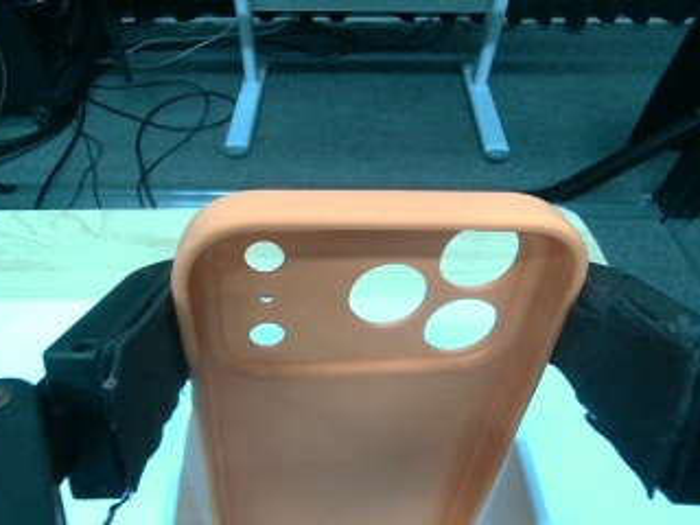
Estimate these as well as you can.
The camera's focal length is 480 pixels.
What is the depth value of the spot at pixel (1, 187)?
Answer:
120.3cm.
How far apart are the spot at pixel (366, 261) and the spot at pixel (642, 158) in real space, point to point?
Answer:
125.4cm.
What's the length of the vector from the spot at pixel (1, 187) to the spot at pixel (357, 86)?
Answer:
109.3cm.
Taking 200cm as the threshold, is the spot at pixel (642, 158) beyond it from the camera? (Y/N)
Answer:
N.
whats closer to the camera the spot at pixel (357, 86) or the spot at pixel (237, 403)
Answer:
The spot at pixel (237, 403).
